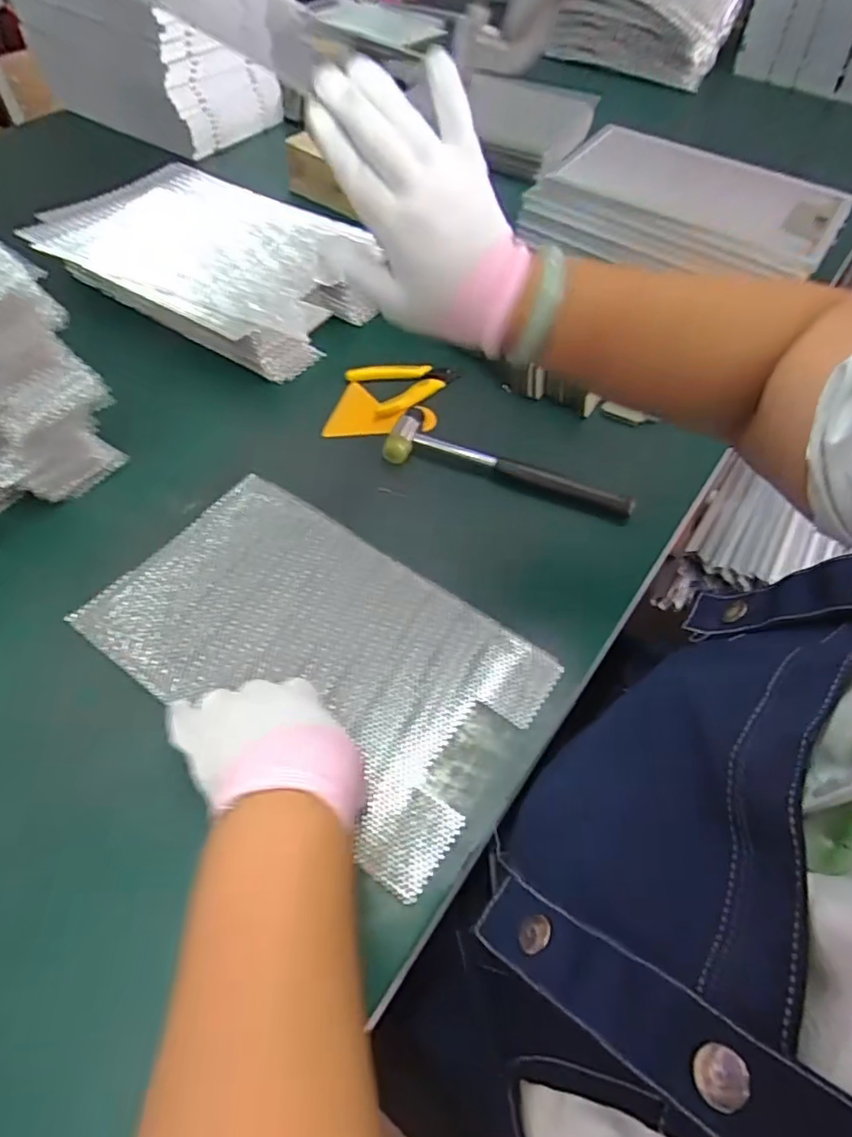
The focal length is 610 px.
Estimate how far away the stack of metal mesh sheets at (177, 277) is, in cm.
69.7
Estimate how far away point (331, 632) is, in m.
0.462
